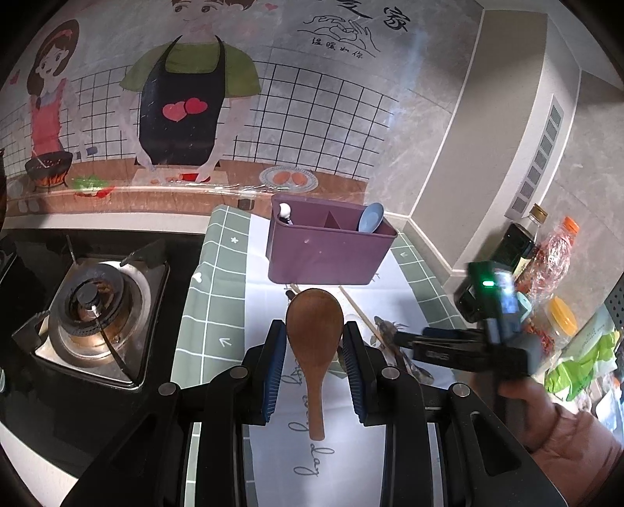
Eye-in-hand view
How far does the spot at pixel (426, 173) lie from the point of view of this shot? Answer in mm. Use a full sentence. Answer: Measured from the camera, the spot at pixel (426, 173) is 494 millimetres away.
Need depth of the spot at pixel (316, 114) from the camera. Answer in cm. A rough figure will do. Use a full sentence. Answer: The z-distance from the camera to the spot at pixel (316, 114) is 37 centimetres.
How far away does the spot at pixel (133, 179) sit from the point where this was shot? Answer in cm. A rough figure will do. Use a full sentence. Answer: The spot at pixel (133, 179) has a depth from the camera of 37 centimetres.
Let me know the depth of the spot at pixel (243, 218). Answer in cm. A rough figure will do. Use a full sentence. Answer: The z-distance from the camera to the spot at pixel (243, 218) is 45 centimetres.
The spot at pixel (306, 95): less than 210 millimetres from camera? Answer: No
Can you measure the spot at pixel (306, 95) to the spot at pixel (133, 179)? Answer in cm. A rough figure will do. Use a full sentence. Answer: Between the spot at pixel (306, 95) and the spot at pixel (133, 179), the distance is 38 centimetres.
